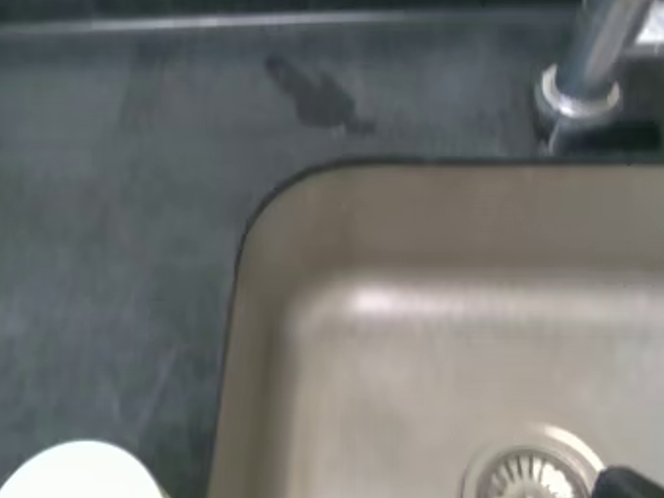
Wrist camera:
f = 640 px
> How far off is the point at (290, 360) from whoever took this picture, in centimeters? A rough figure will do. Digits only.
51
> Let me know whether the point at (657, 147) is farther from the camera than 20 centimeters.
yes
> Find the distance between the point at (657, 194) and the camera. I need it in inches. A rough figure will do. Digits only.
18
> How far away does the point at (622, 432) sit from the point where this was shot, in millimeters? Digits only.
487
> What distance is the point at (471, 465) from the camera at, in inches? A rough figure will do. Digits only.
19
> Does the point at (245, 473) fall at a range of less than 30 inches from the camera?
yes
